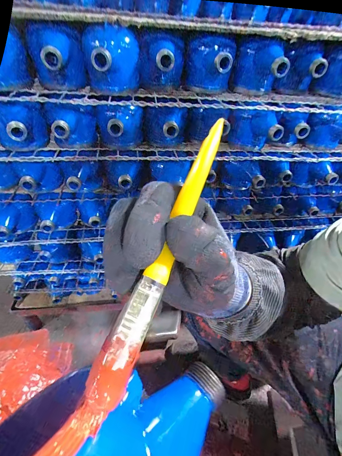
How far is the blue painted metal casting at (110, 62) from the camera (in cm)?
33.9
